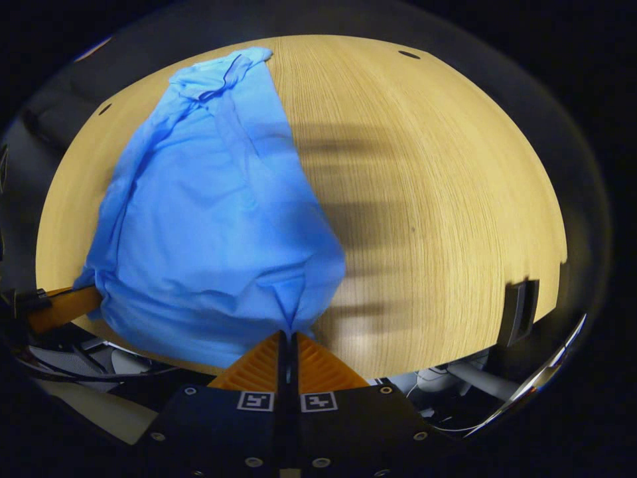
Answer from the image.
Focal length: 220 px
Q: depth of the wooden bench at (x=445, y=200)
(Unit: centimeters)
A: ~16.2 centimeters
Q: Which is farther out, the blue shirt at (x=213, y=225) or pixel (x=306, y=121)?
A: pixel (x=306, y=121)
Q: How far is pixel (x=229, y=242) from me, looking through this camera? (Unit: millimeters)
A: ~152 millimeters
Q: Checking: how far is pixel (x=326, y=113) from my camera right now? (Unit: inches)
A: ~7.2 inches
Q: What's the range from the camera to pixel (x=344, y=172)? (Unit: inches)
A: ~6.6 inches
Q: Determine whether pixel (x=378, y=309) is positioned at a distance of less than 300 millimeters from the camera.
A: yes
